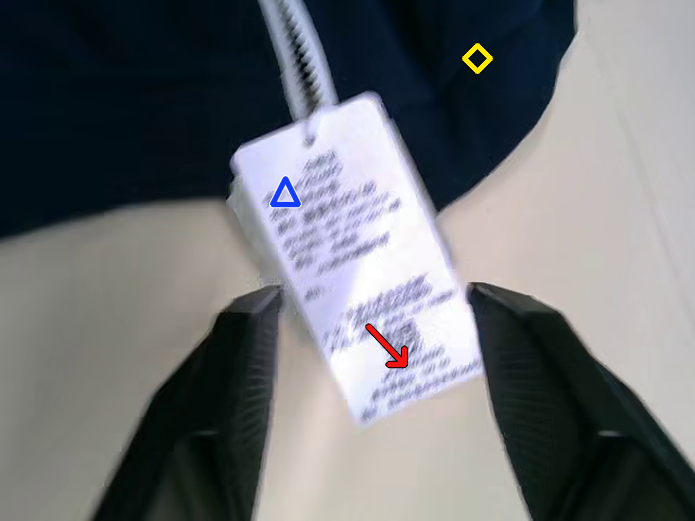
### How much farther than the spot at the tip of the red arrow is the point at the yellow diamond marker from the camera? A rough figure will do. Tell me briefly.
The point at the yellow diamond marker sits 0.04 m further back.

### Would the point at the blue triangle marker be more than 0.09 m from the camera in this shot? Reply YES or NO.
YES

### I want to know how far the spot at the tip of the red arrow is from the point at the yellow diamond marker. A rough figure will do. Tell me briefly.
Around 0.13 m.

